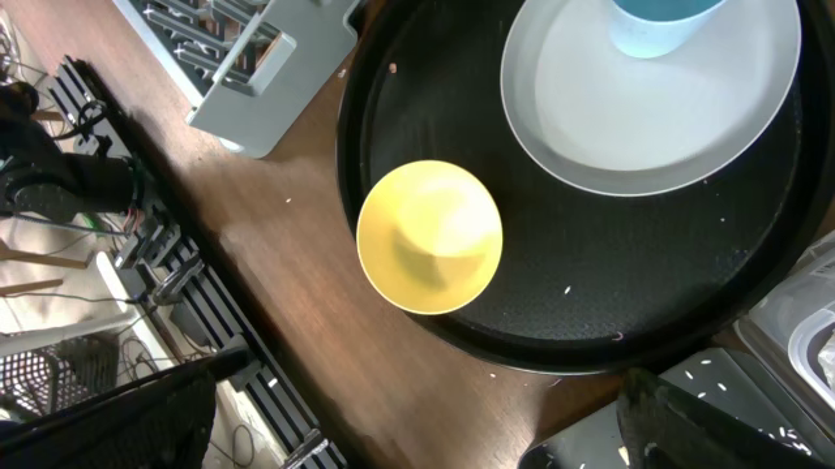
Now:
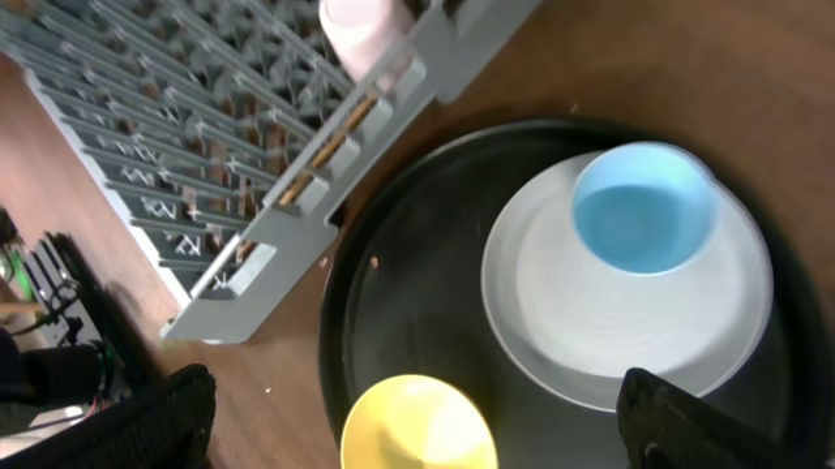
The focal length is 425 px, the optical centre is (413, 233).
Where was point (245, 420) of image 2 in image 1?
[268, 228]
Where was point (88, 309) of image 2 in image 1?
[115, 129]
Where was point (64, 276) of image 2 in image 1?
[89, 99]
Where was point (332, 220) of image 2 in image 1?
[350, 21]
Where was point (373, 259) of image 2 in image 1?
[392, 65]
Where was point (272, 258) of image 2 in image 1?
[292, 54]
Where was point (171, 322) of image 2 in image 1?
[193, 110]
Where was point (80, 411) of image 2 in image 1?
[117, 220]
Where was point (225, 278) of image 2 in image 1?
[244, 75]
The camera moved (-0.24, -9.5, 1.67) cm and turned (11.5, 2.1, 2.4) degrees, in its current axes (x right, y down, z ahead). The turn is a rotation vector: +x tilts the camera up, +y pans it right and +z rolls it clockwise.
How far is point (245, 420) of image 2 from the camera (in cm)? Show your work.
In image 1: (268, 228)
Lens distortion: small
With the camera's turn undone = (268, 228) rotated by (-11.5, -2.1, -2.4) degrees = (249, 321)
Disparity in y = 321 − 420 = -99 px
Pixels from centre = 321 − 233 = 88 px
Depth = (focal length × move down − pixels from centre × move ahead) ÷ disparity = (425 × (-9.5) − 88 × 1.67) ÷ (-99) = (-4037.5 − 146.96) ÷ (-99) = -4184.46 ÷ (-99) = 42.3 cm
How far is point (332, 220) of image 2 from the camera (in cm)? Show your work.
In image 1: (350, 21)
Lens distortion: small
With the camera's turn undone = (350, 21) rotated by (-11.5, -2.1, -2.4) degrees = (333, 121)
Disparity in y = 121 − 220 = -99 px
Pixels from centre = 121 − 233 = -112 px
Depth = (focal length × move down − pixels from centre × move ahead) ÷ disparity = (425 × (-9.5) − (-112) × 1.67) ÷ (-99) = (-4037.5 − (-187.04)) ÷ (-99) = -3850.46 ÷ (-99) = 38.9 cm
